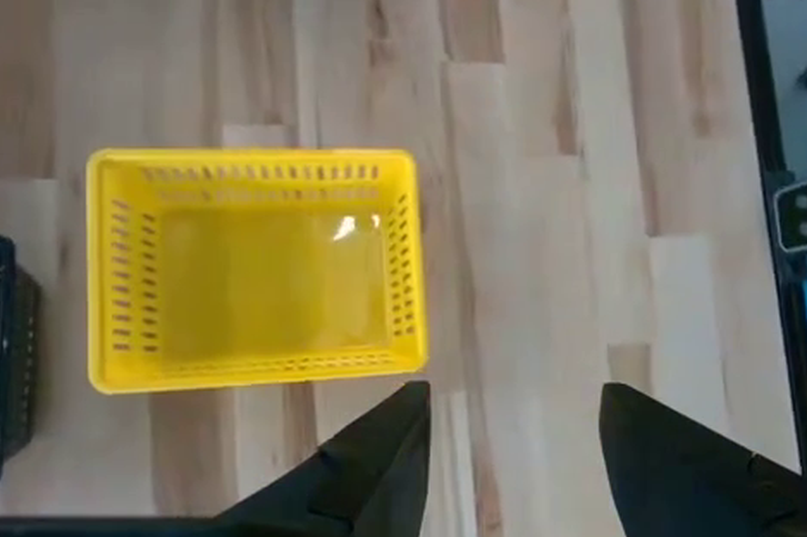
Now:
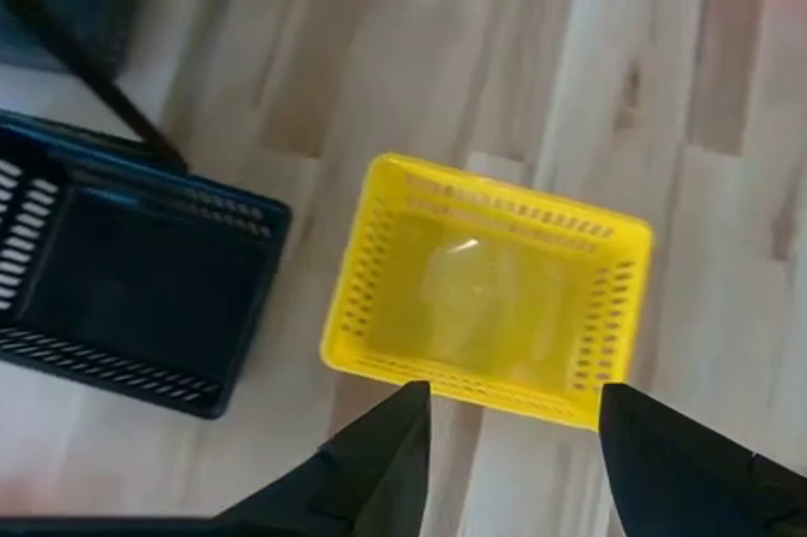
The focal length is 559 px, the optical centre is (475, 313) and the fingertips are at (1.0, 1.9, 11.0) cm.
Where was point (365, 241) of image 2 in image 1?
[114, 251]
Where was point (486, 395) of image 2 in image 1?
[310, 369]
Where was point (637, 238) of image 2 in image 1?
[398, 168]
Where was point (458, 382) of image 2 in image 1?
[277, 366]
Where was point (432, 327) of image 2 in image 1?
[233, 320]
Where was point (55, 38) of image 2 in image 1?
out of view
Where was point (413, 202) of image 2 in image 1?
[166, 196]
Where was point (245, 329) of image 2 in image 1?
out of view
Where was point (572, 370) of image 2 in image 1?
[390, 319]
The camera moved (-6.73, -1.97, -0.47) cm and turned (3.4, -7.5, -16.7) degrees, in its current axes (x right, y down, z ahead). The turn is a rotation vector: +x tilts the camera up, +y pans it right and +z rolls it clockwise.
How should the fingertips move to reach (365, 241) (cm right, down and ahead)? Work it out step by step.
Match in image 1: (114, 251)
Lens distortion: small
Without the rotation = (114, 251) rotated by (-3.4, 7.5, 16.7) degrees = (237, 204)
Parallax in x = 237 - 365 = -128 px
Pixels from centre = 237 - 475 = -238 px
Depth = (focal length * move right - pixels from centre * move ahead) / parallax = (559 * (-6.73) - (-238) * (-0.47)) / (-128) = (-3762.07 - 111.86) / (-128) = -3873.93 / (-128) = 30.3 cm
Right of the camera = (x - centre x) * depth / focal length = (365 - 475) * 30.3 / 559 = -6.0 cm
Down from the camera = (y - centre y) * depth / focal length = (241 - 313) * 30.3 / 559 = -3.9 cm
Offset = (right, down, depth) - fingertips = (-6.0, -3.9, 30.3) - (1.0, 1.9, 11.0) = (-7.0, -5.8, 19.3) cm
Between the fingers? no
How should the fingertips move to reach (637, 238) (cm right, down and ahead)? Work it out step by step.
Match in image 1: (398, 168)
Lens distortion: small
Without the rotation = (398, 168) rotated by (-3.4, 7.5, 16.7) degrees = (510, 198)
Parallax in x = 510 - 637 = -127 px
Pixels from centre = 510 - 475 = 35 px
Depth = (focal length * move right - pixels from centre * move ahead) / parallax = (559 * (-6.73) - 35 * (-0.47)) / (-127) = (-3762.07 - (-16.45)) / (-127) = -3745.62 / (-127) = 29.5 cm
Right of the camera = (x - centre x) * depth / focal length = (637 - 475) * 29.5 / 559 = 8.5 cm
Down from the camera = (y - centre y) * depth / focal length = (238 - 313) * 29.5 / 559 = -4.0 cm
Offset = (right, down, depth) - fingertips = (8.5, -4.0, 29.5) - (1.0, 1.9, 11.0) = (7.5, -5.9, 18.5) cm
Between the fingers? no
